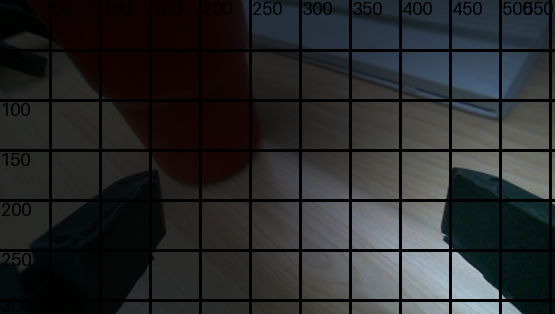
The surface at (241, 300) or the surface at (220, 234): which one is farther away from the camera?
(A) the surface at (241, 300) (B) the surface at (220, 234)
(B) the surface at (220, 234)

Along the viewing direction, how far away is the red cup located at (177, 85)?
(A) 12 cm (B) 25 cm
(A) 12 cm

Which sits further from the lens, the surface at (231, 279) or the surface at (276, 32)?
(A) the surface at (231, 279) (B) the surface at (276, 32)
(B) the surface at (276, 32)

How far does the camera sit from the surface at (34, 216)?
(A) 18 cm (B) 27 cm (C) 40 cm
(A) 18 cm

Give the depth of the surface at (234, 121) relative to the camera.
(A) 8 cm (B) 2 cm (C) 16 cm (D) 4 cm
(C) 16 cm

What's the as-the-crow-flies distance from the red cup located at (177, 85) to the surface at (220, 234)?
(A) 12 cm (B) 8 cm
(B) 8 cm

